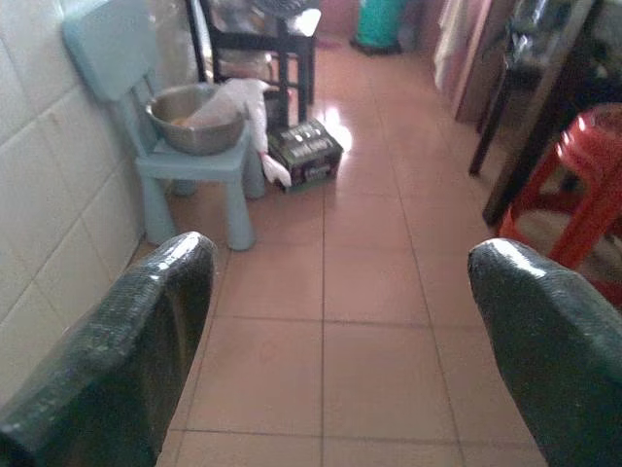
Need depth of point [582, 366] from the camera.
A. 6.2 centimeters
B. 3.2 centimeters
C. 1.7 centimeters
A.
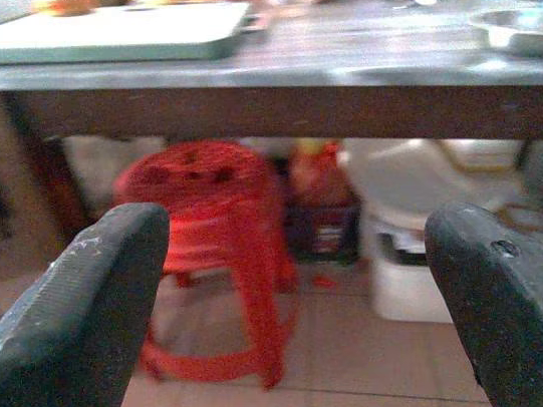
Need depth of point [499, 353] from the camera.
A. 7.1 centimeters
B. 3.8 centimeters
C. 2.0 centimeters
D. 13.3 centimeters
A.
